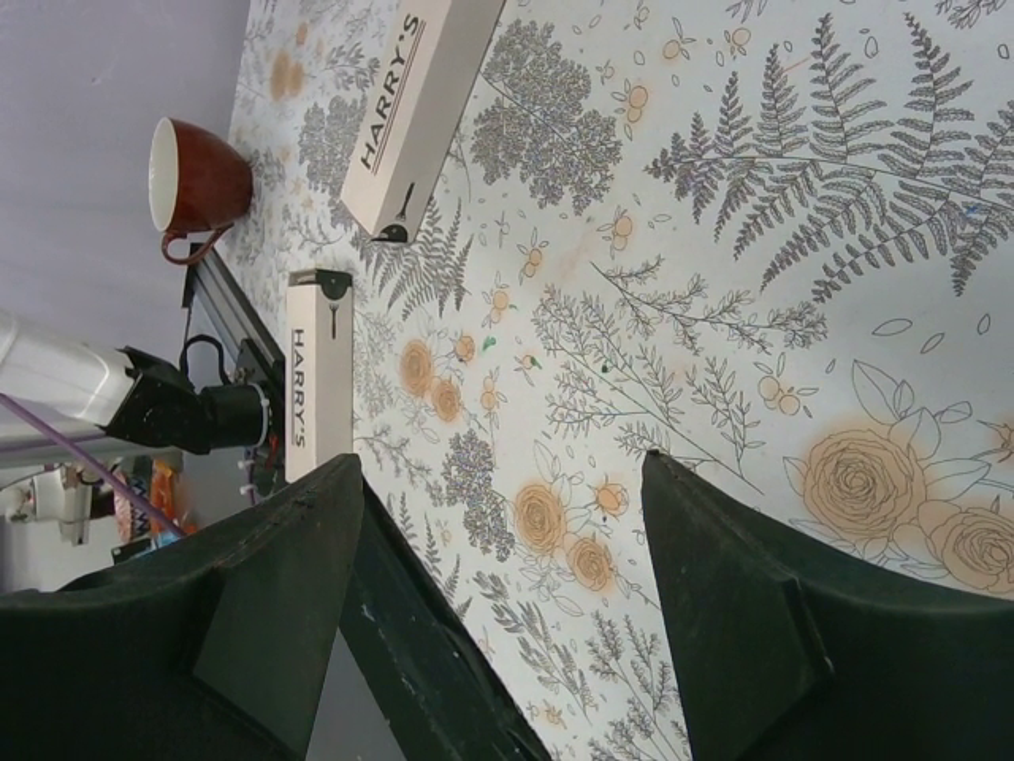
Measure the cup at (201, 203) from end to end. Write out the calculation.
Actual span ~ 13.5 cm
Opposite edges: (201, 129), (201, 259)
Apparent span = 259 - 129 = 130 px
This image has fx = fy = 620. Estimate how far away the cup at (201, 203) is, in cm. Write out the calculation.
Distance from the camera = focal length * actual span / apparent span = 620 * 13.5 / 130 = 64.4 cm
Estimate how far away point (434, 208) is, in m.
0.41
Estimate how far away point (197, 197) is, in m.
0.61
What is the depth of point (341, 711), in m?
0.55
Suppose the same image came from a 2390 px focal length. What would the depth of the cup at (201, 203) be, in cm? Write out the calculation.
Distance from the camera = focal length * actual span / apparent span = 2390 * 13.5 / 130 = 248.2 cm
